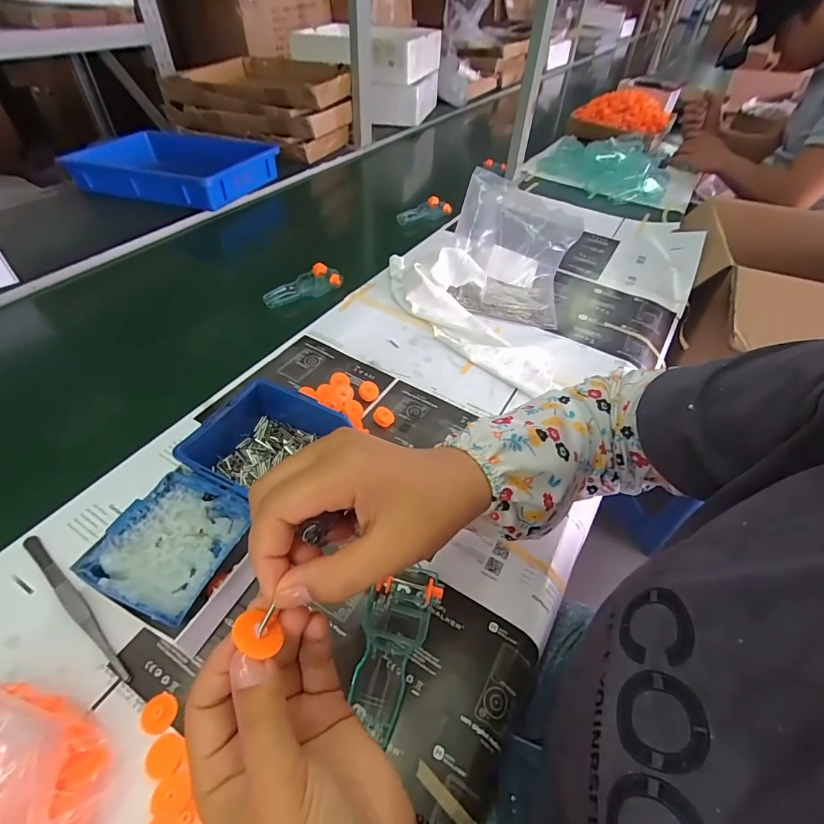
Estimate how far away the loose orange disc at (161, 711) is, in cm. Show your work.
Opposite edges: (159, 694), (159, 734)
Real size parallel to the image plane ≈ 2.7 cm
Size in pixels = 734 − 694 = 40 px
Focal length ≈ 430 px
Depth = focal length × real size / size in pixels = 430 × 2.7 / 40 = 29.0 cm
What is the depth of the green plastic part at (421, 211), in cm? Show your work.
Opposite edges: (397, 223), (448, 202)
Real size parallel to the image plane ≈ 11.0 cm
Size in pixels = √((448 − 397)² + (223 − 202)²) = 55 px
Depth = focal length × real size / size in pixels = 430 × 11.0 / 55 = 86.0 cm
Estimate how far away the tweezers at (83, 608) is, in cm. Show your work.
Opposite edges: (25, 539), (130, 676)
Real size parallel to the image plane ≈ 13.1 cm
Size in pixels = √((130 − 25)² + (676 − 539)²) = 173 px
Depth = focal length × real size / size in pixels = 430 × 13.1 / 173 = 32.6 cm
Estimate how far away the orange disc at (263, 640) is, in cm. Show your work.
Opposite edges: (230, 634), (284, 634)
Real size parallel to the image plane ≈ 2.4 cm
Size in pixels = 284 − 230 = 54 px
Depth = focal length × real size / size in pixels = 430 × 2.4 / 54 = 19.1 cm
